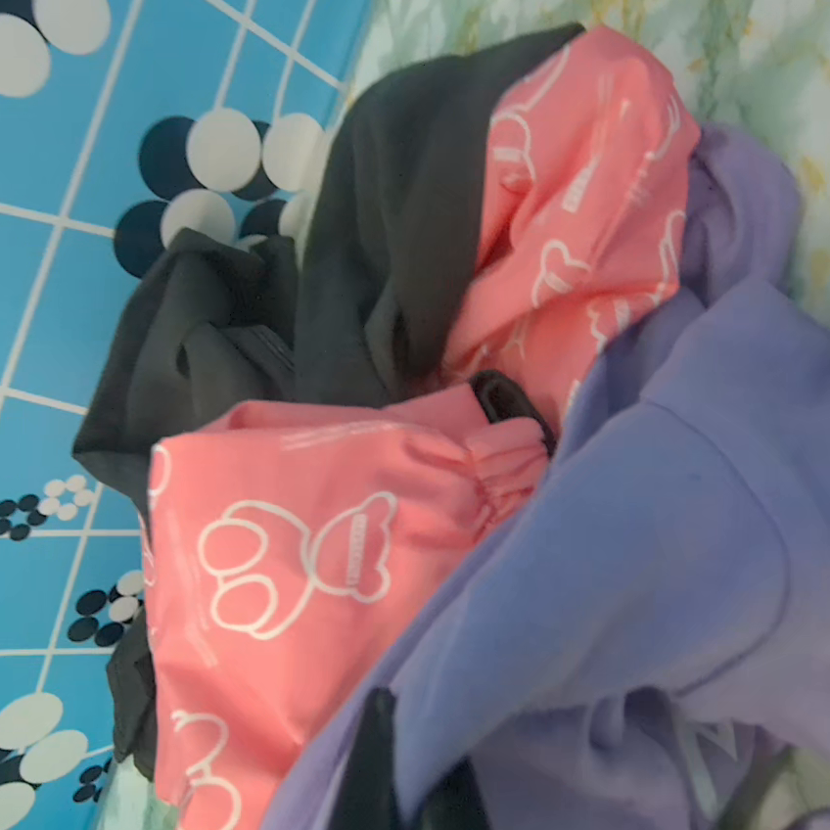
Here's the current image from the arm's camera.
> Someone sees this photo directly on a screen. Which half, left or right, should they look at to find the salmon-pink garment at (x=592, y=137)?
right
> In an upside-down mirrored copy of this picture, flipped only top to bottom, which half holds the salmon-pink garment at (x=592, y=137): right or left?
right
